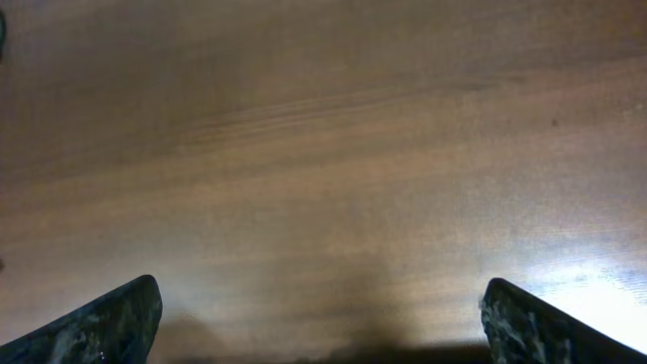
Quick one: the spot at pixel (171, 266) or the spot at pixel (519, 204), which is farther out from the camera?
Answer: The spot at pixel (171, 266)
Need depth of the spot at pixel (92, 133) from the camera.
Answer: 0.528 m
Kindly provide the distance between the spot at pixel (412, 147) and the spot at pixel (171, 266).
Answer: 0.379 m
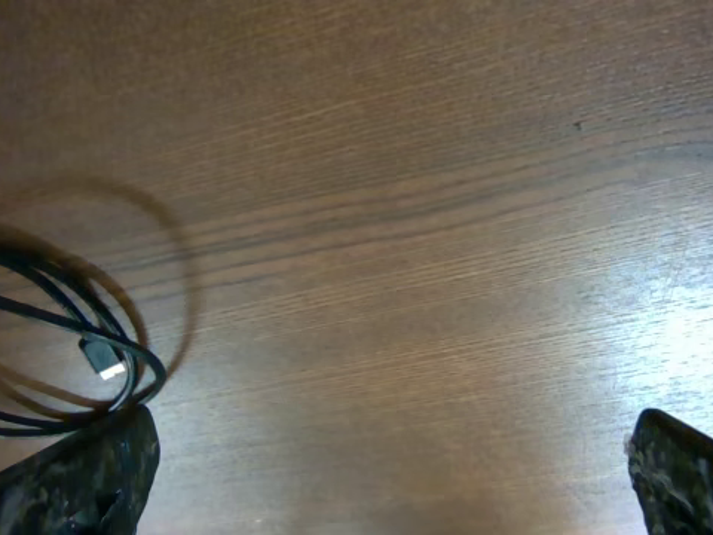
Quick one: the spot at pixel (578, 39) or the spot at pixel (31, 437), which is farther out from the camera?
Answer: The spot at pixel (31, 437)
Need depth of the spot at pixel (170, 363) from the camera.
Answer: 0.293 m
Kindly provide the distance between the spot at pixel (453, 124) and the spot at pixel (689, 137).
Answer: 0.107 m
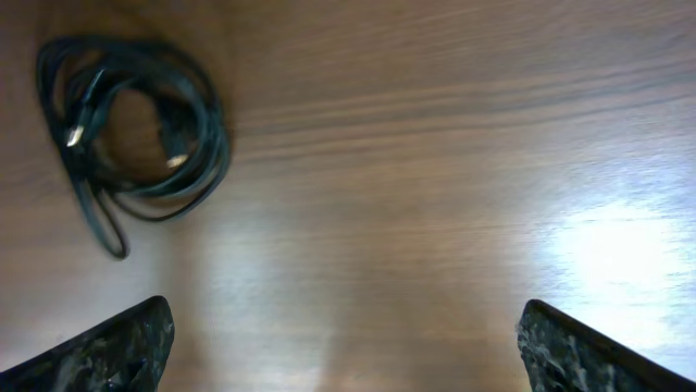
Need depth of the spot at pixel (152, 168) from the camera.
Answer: 0.285 m
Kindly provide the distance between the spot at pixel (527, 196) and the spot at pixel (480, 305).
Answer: 0.100 m
